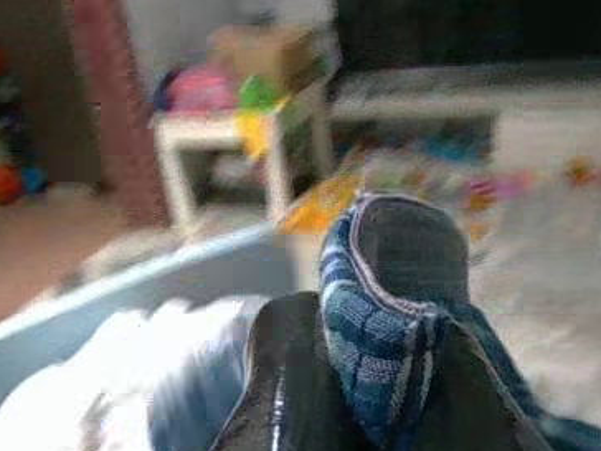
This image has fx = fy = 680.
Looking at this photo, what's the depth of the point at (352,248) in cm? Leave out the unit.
7.7
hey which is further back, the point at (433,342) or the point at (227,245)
point at (227,245)
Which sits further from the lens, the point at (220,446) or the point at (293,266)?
point at (293,266)
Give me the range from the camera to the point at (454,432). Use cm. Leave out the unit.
6.0
